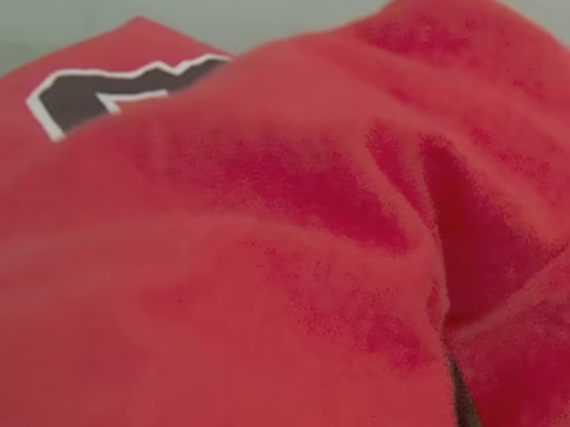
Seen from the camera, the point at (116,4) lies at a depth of 49 cm.
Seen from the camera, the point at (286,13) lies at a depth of 50 cm.
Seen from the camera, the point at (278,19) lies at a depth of 50 cm.
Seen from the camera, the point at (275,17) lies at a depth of 50 cm.
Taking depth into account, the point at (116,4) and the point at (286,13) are 11 cm apart.
